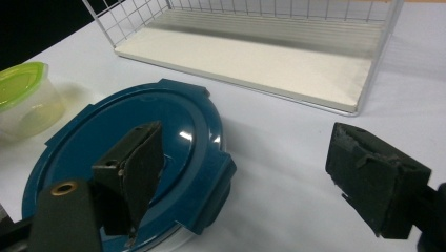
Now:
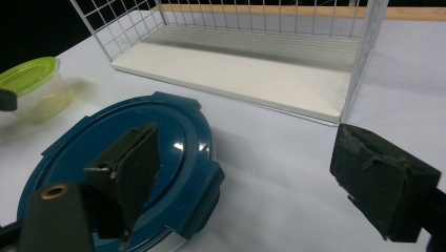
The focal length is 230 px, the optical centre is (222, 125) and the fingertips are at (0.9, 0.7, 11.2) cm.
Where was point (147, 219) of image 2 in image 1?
[155, 213]
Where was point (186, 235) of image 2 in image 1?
[197, 231]
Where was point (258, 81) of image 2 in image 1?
[268, 68]
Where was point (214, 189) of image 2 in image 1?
[225, 182]
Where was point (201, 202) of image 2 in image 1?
[212, 196]
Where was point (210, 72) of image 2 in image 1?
[219, 59]
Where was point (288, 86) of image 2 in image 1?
[300, 73]
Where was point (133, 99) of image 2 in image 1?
[138, 86]
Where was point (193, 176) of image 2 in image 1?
[203, 169]
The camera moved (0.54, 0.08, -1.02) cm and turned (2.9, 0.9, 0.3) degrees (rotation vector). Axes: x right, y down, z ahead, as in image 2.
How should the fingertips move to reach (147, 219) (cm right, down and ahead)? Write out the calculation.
Match in image 1: (155, 213)
Lens distortion: small
Without the rotation = (155, 213) rotated by (-2.9, -0.9, -0.3) degrees = (150, 227)
Shift in y = 227 − 219 = 8 px, too small to triangulate
Depth ≈ 13.6 cm
Right of the camera = (x − centre x) × depth ÷ focal length = (147 − 222) × 13.6 ÷ 230 = -4.4 cm
Down from the camera = (y − centre y) × depth ÷ focal length = (219 − 125) × 13.6 ÷ 230 = 5.6 cm
Offset = (right, down, depth) − fingertips = (-4.4, 5.6, 13.6) − (0.9, 0.7, 11.2) = (-5.3, 4.9, 2.4) cm
Between the fingers? no
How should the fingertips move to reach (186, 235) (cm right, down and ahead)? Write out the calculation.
Match in image 1: (197, 231)
Lens distortion: small
Without the rotation = (197, 231) rotated by (-2.9, -0.9, -0.3) degrees = (193, 246)
Shift in y = 246 − 235 = 11 px
Pixels from centre = 246 − 125 = 121 px
Depth = (focal length × move down − pixels from centre × move ahead) ÷ shift = (230 × 0.08 − 121 × (-1.02)) ÷ 11 = (18.4 − (-123.42)) ÷ 11 = 141.82 ÷ 11 = 12.9 cm
Right of the camera = (x − centre x) × depth ÷ focal length = (186 − 222) × 12.9 ÷ 230 = -2.0 cm
Down from the camera = (y − centre y) × depth ÷ focal length = (235 − 125) × 12.9 ÷ 230 = 6.2 cm
Offset = (right, down, depth) − fingertips = (-2.0, 6.2, 12.9) − (0.9, 0.7, 11.2) = (-2.9, 5.5, 1.7) cm
Between the fingers? no
